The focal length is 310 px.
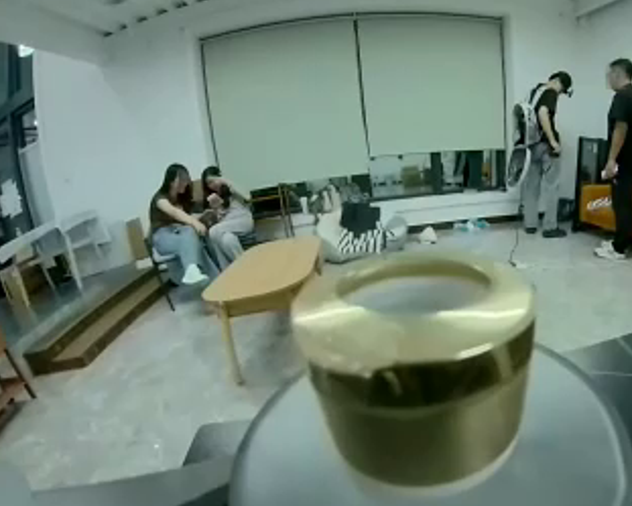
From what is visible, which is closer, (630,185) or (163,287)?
(630,185)

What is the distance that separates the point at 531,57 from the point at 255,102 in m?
3.33

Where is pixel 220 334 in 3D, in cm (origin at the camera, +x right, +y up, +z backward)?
(-66.6, -53.1, -214.5)

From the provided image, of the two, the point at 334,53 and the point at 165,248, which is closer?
the point at 165,248

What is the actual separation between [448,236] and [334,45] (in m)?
2.58

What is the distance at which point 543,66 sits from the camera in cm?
283.3

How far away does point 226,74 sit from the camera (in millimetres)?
3586

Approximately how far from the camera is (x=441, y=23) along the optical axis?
309.8 cm

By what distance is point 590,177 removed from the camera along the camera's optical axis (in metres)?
2.45

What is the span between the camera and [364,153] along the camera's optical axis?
3.69 m

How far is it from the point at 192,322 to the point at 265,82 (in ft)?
8.91

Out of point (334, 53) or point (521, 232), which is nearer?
point (521, 232)

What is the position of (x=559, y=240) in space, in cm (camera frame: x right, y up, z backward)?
(235.3, 19.7, -238.7)

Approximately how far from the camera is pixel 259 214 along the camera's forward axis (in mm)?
3791

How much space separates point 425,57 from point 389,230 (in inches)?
85.81

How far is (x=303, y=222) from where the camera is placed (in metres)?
3.76

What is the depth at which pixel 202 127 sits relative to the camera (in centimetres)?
362.6
